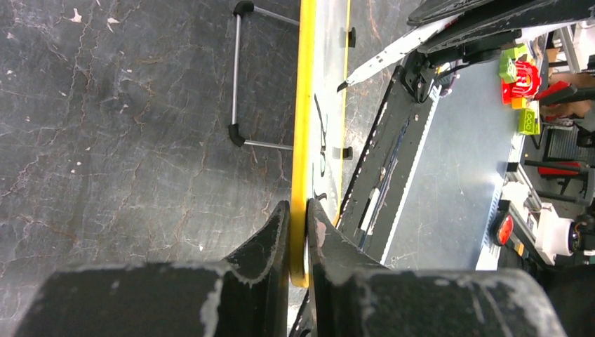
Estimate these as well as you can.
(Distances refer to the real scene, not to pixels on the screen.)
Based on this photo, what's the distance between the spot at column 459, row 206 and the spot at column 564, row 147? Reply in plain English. The distance is about 4309 mm.
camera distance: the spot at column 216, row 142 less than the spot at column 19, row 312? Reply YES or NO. NO
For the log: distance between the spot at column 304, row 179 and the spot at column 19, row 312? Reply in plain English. They're about 256 mm apart.
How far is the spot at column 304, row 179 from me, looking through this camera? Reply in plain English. The camera is 125 mm from the spot at column 304, row 179.
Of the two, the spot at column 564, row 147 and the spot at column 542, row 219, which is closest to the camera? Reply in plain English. The spot at column 542, row 219 is closer.
